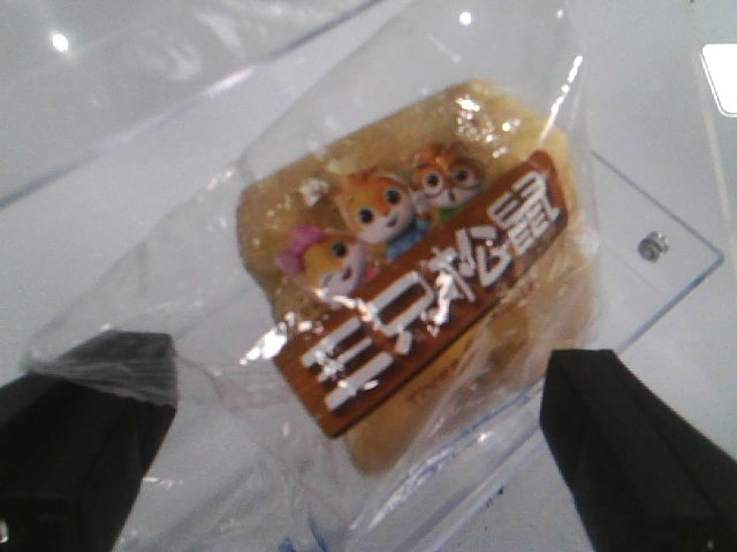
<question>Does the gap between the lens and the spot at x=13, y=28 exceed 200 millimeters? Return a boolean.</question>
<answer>True</answer>
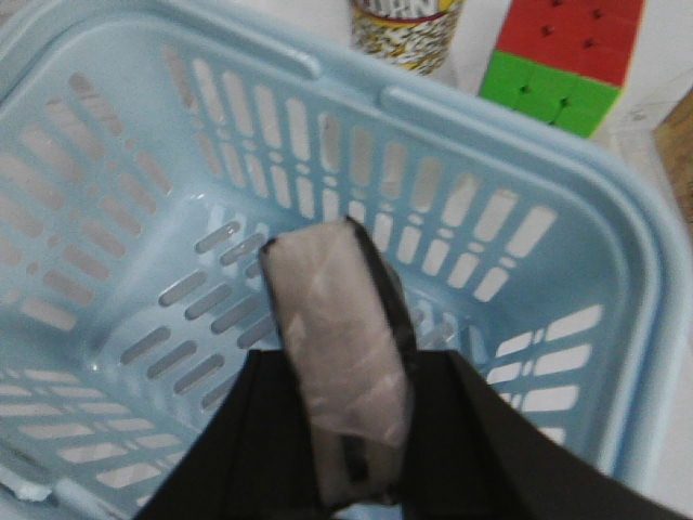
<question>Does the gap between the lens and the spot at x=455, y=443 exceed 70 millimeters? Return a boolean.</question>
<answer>True</answer>
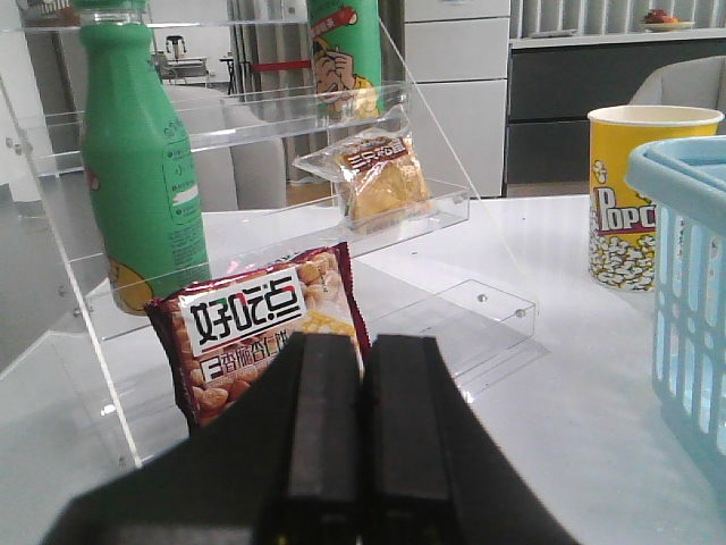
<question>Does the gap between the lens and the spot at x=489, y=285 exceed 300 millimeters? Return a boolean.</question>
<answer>True</answer>
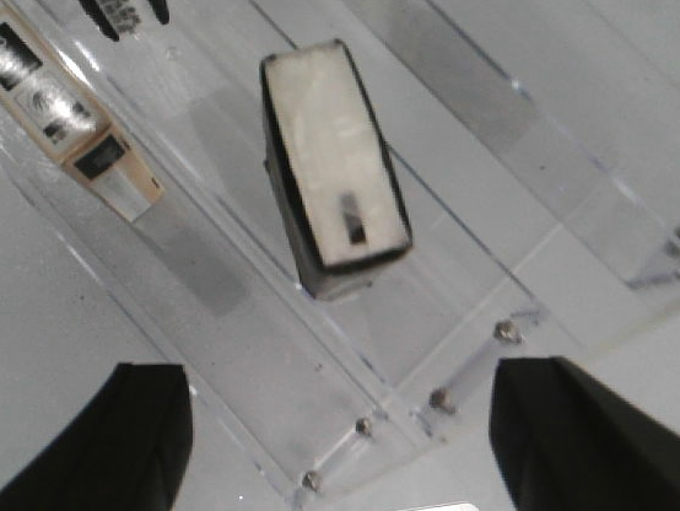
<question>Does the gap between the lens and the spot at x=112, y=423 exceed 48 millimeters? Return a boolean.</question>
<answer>True</answer>
